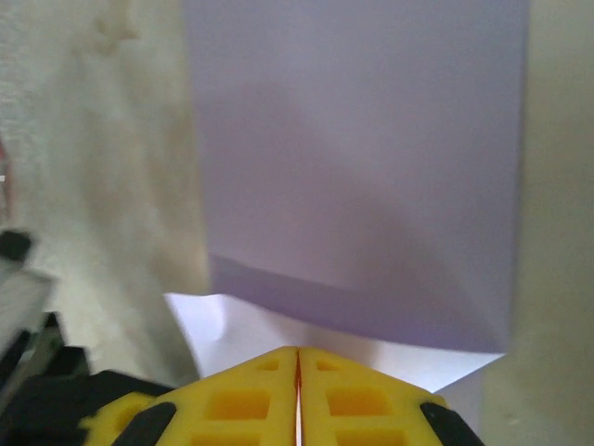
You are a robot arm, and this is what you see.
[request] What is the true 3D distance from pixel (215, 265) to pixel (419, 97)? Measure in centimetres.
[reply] 9.4 cm
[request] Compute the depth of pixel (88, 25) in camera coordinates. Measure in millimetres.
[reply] 186 mm
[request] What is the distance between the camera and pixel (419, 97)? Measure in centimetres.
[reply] 7.8 cm
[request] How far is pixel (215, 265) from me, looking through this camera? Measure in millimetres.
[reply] 139 mm
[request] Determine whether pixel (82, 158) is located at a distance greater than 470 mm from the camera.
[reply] No
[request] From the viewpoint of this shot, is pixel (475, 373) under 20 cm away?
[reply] Yes
